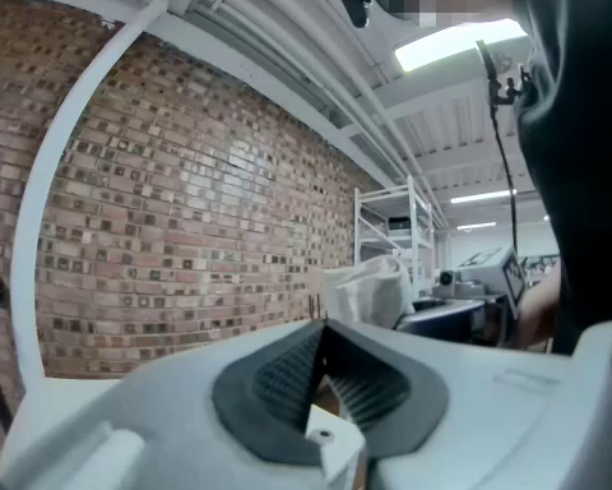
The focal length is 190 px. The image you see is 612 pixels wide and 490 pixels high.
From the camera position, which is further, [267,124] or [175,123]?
[267,124]

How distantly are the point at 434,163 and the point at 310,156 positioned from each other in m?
2.150

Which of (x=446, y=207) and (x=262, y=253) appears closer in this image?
(x=262, y=253)

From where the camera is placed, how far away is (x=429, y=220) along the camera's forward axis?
79.10 inches

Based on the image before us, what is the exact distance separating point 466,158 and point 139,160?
11.162 ft

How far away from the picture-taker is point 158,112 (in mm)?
688

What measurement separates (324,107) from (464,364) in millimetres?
2360

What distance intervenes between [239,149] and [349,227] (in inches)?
48.57

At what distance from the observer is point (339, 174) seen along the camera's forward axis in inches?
68.93

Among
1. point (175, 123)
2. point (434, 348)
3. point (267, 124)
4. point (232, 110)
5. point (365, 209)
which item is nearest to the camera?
point (434, 348)

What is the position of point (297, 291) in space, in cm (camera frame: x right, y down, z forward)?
(-5.9, 33.0, 135.1)

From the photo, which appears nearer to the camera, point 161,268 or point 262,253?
point 161,268

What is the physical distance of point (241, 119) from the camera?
3.348ft

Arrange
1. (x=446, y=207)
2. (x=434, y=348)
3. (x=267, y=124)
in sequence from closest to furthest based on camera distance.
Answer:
(x=434, y=348) → (x=267, y=124) → (x=446, y=207)

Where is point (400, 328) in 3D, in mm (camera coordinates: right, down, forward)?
(75, 68, 139)

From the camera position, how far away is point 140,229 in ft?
2.281

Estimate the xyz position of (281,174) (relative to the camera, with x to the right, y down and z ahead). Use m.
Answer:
(-0.173, -0.485, 1.259)

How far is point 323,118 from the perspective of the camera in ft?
5.149

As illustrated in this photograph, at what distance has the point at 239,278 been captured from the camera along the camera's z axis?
40.84 inches

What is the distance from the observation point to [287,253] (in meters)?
1.295

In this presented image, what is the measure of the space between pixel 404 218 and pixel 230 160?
1.471 metres

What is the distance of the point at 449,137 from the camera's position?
1964 mm

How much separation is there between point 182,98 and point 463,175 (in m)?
4.205
